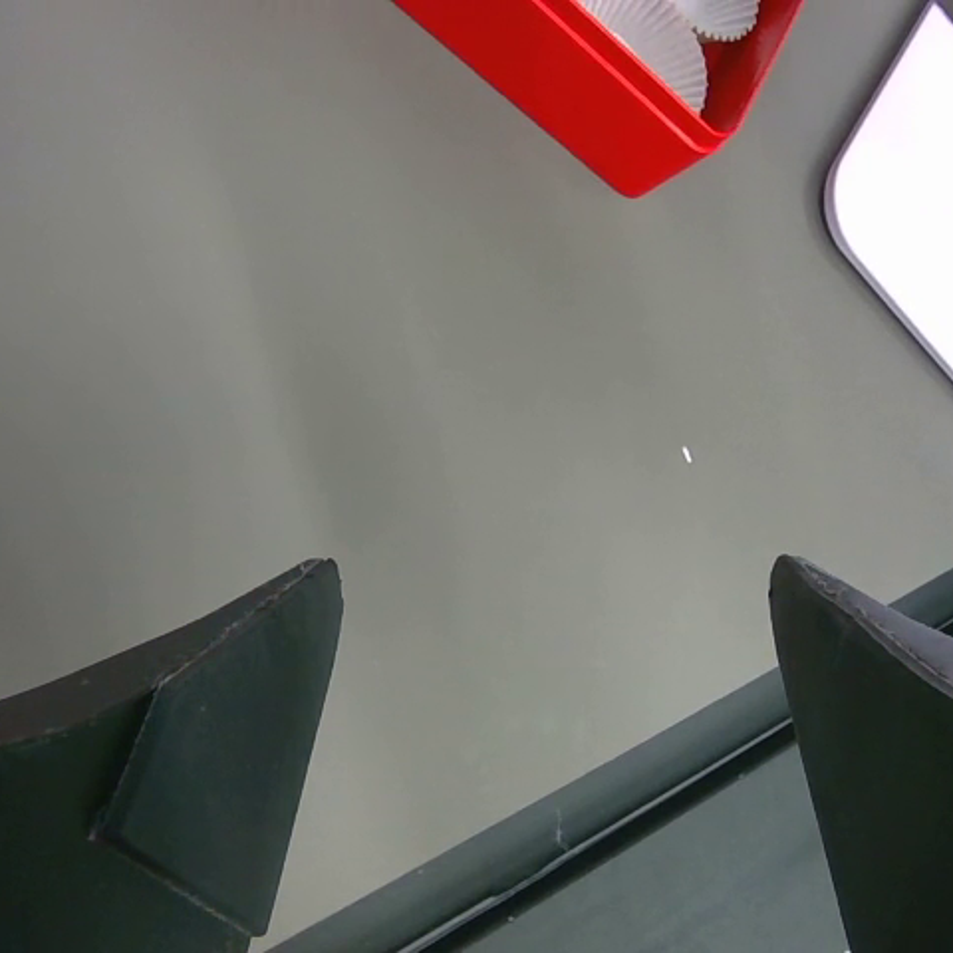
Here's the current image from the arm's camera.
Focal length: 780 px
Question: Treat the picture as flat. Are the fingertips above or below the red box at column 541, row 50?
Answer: The fingertips appear below the red box at column 541, row 50 in the picture.

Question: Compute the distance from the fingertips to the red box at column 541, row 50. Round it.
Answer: About 23 cm from the red box.

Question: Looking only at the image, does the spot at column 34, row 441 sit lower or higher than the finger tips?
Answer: The spot at column 34, row 441 is higher in the image.

